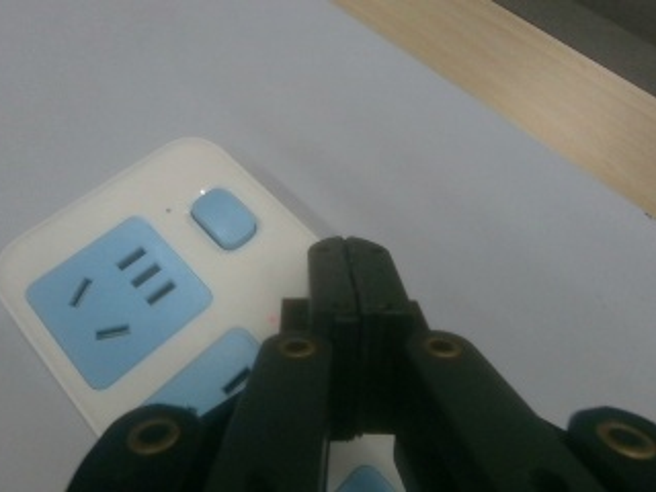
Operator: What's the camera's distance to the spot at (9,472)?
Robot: 0.114 m
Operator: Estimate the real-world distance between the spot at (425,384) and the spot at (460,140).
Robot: 0.142 m
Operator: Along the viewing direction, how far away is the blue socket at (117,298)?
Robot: 0.108 m
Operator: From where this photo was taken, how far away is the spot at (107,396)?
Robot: 0.098 m
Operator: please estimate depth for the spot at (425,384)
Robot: 0.064 m
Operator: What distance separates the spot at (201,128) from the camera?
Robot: 0.171 m
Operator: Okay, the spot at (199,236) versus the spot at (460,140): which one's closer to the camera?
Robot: the spot at (199,236)
